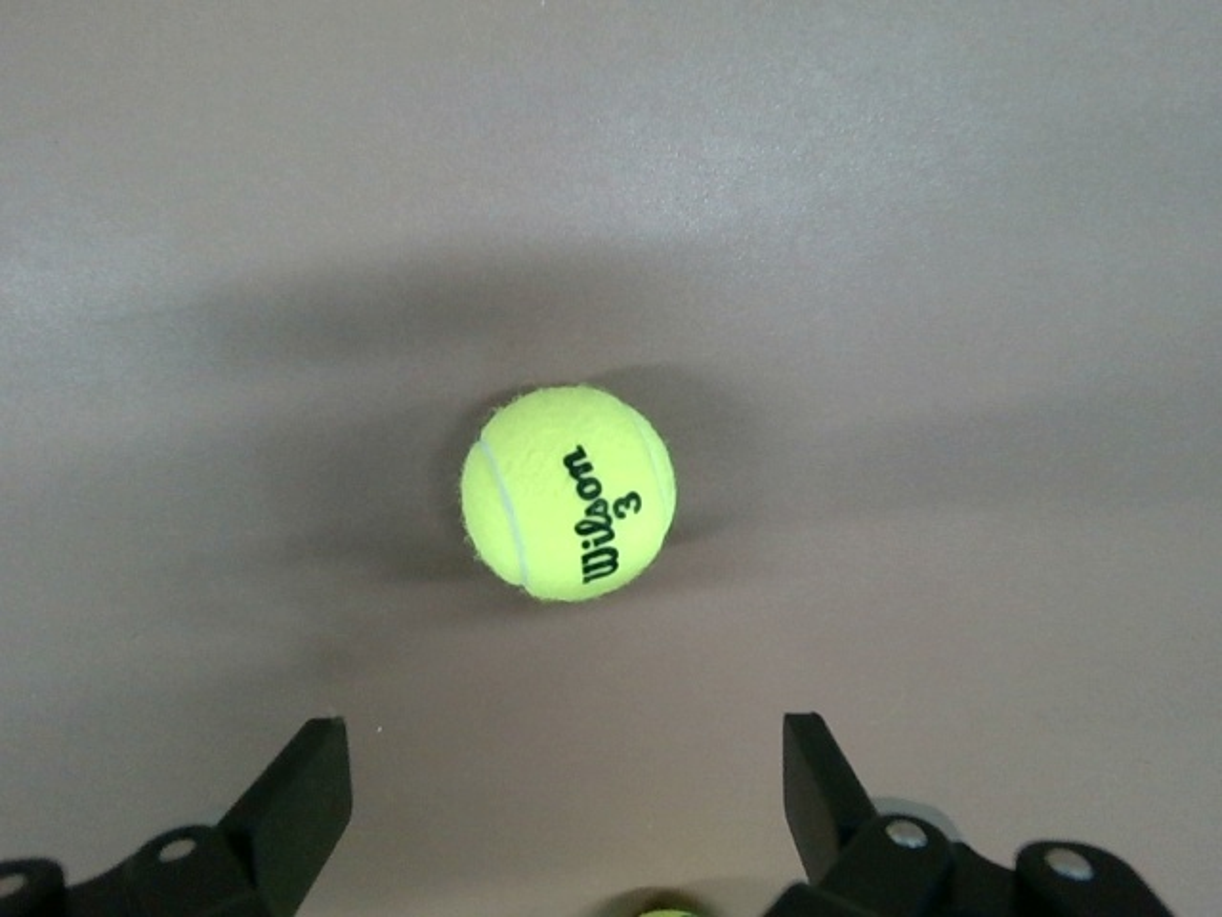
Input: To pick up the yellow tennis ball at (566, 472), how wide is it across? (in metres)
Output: 0.064 meters
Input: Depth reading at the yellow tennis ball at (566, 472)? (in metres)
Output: 0.208 meters
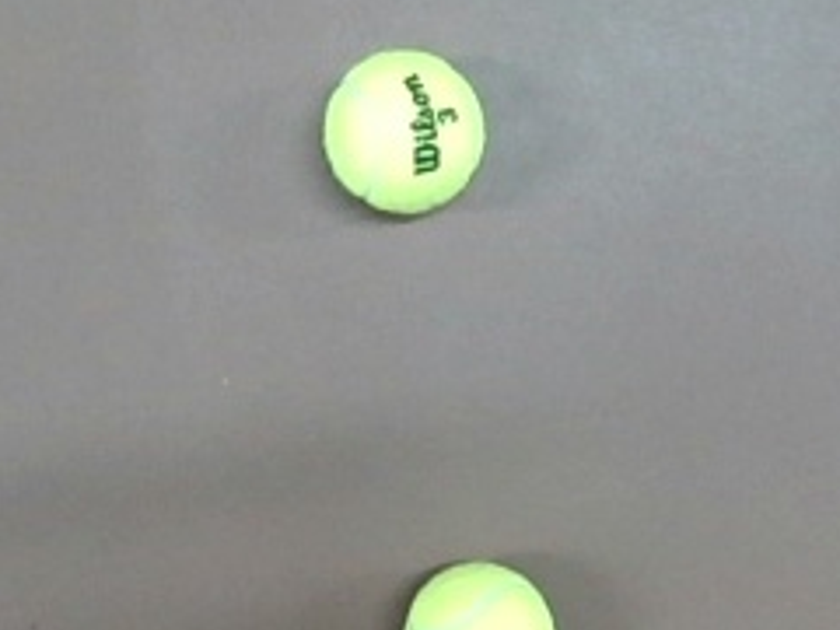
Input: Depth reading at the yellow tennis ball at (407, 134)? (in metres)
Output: 0.551 meters
